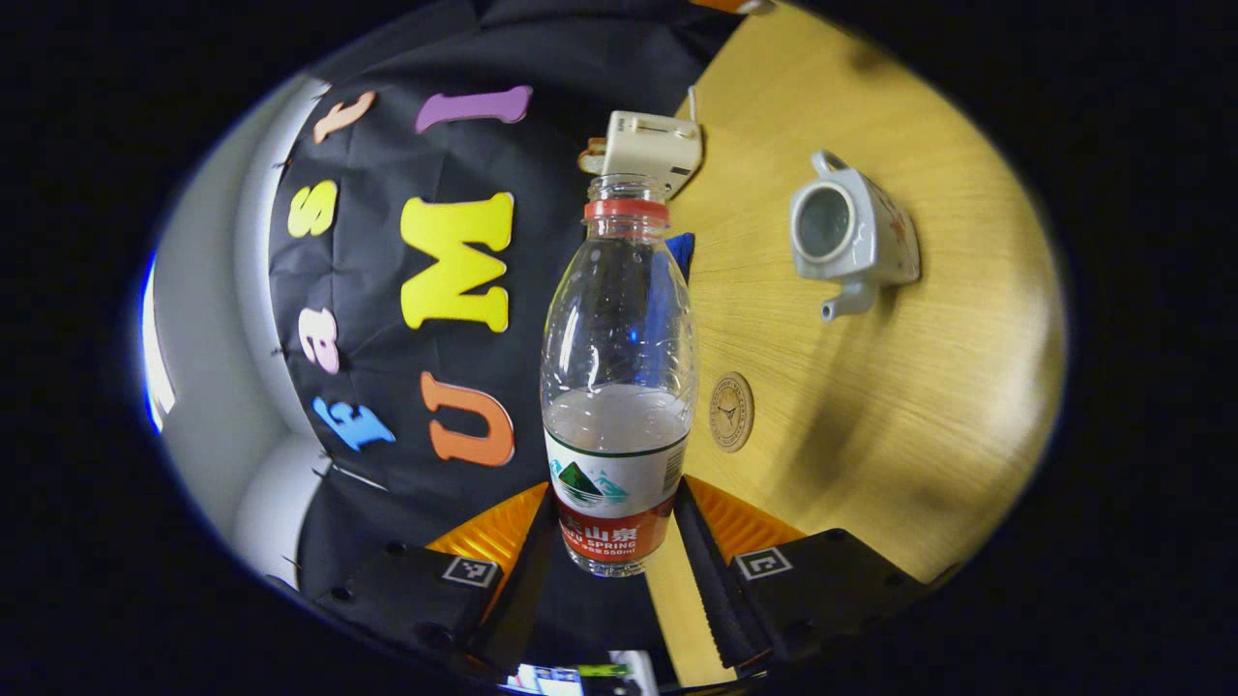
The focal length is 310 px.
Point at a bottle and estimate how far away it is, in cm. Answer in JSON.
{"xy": [617, 387], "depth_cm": 9.6}
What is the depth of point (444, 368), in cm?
67.2
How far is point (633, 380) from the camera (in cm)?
9.7
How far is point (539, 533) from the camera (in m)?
0.10
